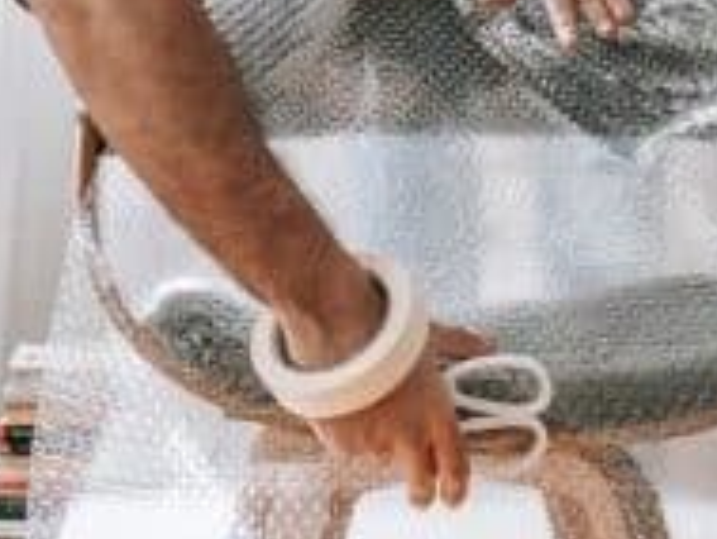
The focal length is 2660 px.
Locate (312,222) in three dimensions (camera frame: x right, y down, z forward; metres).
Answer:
(-0.02, -0.02, 1.01)

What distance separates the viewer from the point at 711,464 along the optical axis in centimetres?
148

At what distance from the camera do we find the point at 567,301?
51.9 inches

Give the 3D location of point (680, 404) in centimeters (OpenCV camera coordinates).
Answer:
(15, 6, 123)

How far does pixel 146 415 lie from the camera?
4.42 ft

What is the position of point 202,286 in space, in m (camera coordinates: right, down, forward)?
(-0.08, 0.01, 1.32)

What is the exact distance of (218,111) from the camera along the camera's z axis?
3.21 feet

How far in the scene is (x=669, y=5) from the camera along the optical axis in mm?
1381

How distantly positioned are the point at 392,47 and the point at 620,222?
0.48 ft

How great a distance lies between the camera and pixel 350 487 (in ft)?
4.24

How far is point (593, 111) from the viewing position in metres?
1.38

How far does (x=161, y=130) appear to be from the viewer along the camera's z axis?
3.21ft

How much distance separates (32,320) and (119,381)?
1.97 m

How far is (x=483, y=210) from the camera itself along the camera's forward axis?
1.37 metres

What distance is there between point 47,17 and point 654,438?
40cm

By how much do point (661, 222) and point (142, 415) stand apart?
283 millimetres
